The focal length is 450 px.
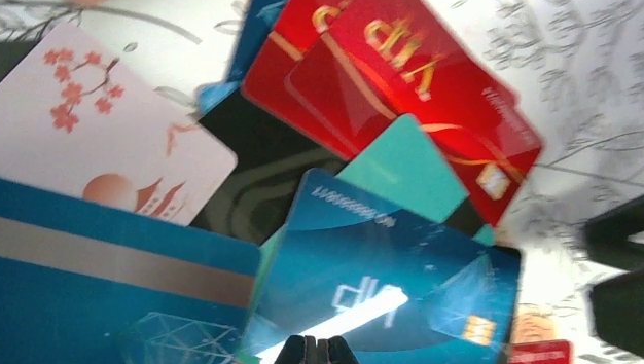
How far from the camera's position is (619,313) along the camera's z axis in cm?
11.5

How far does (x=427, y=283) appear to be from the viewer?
5.47 inches

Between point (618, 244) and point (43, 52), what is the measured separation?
0.610ft

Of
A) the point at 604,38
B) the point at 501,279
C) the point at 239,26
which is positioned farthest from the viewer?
the point at 604,38

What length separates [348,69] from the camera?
5.26 inches

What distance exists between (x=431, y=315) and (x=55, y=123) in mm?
119

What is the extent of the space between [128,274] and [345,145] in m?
0.069

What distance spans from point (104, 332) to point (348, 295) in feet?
0.215

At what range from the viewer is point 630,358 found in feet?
0.583

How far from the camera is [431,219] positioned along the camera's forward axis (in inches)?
5.53

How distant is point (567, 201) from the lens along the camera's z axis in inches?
6.60

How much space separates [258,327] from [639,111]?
172 millimetres

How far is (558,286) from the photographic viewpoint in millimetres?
165

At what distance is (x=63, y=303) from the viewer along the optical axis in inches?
4.09

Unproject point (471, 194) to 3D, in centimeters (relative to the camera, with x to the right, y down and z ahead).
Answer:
(4.9, 0.4, 14.7)

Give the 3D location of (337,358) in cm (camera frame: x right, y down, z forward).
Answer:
(0.3, 3.1, 7.8)

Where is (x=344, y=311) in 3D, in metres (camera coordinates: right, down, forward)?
(0.006, 0.038, 0.128)

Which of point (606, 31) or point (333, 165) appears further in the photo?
point (606, 31)

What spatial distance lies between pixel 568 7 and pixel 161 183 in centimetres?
15.9

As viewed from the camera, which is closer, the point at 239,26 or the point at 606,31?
the point at 239,26

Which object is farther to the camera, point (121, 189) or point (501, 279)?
point (501, 279)

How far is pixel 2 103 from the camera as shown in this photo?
102mm

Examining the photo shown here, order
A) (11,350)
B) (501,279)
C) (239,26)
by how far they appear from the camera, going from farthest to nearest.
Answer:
(501,279) > (239,26) > (11,350)
